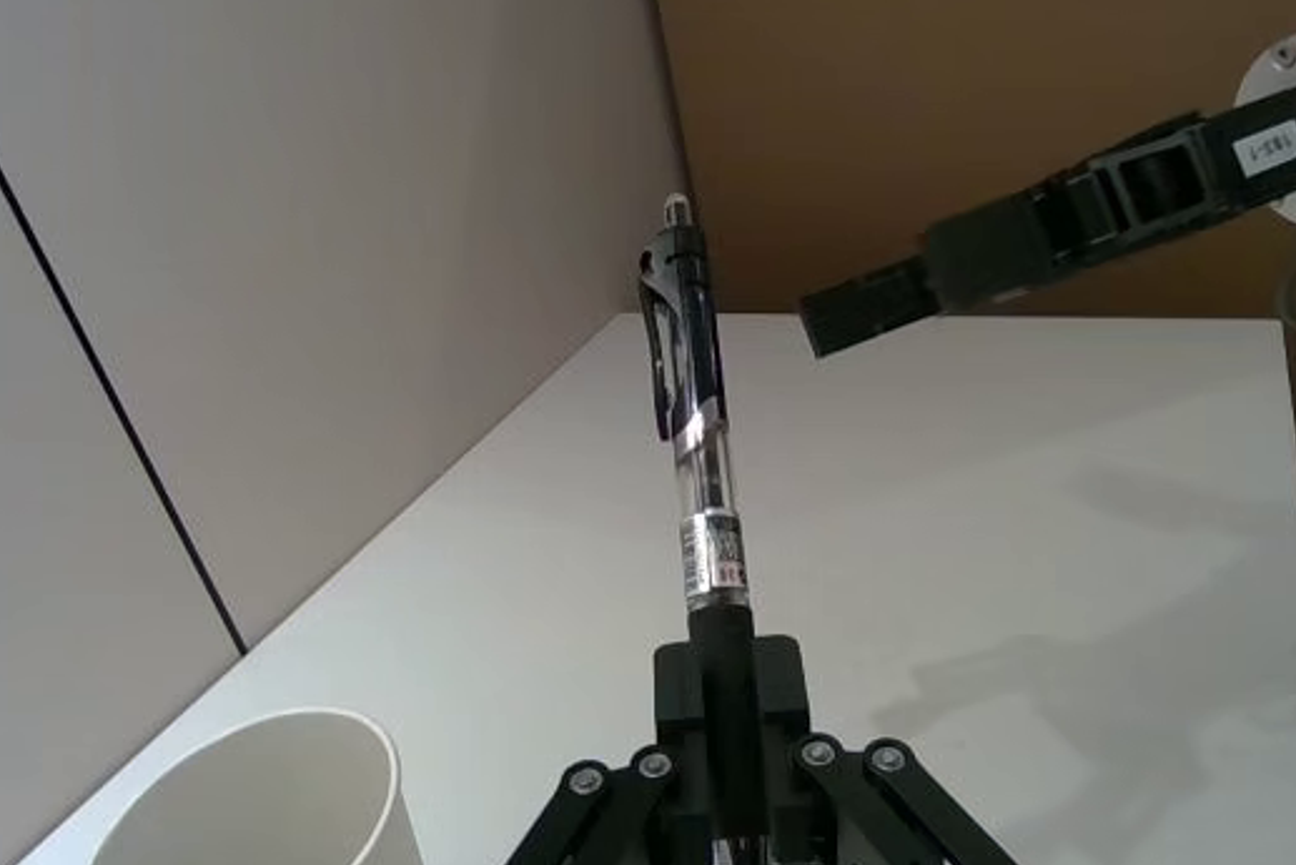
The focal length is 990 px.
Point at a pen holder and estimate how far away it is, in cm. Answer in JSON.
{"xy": [279, 818], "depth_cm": 32.0}
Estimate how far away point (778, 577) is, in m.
0.528
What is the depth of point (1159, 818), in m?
0.362
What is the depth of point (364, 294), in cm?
61.2
